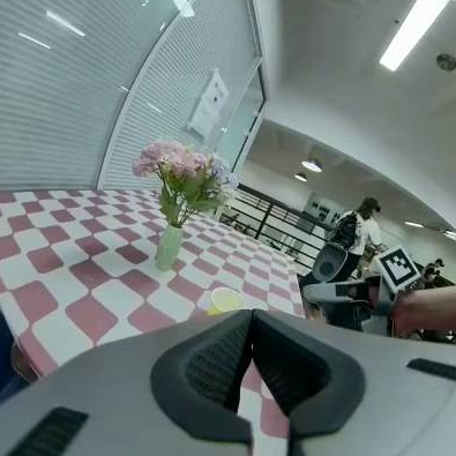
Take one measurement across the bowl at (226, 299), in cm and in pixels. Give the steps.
Actual span ~ 7.0 cm
Edges: (210, 301), (244, 301)
Apparent span = 244 - 210 = 34 px
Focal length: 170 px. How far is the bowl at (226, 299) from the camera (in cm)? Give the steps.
Distance from the camera = focal length * actual span / apparent span = 170 * 7.0 / 34 = 35.0 cm
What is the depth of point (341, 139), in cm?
252.5
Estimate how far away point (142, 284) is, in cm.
35.4
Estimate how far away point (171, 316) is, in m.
0.315
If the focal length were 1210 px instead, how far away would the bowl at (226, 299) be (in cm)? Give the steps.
Distance from the camera = focal length * actual span / apparent span = 1210 * 7.0 / 34 = 249.1 cm
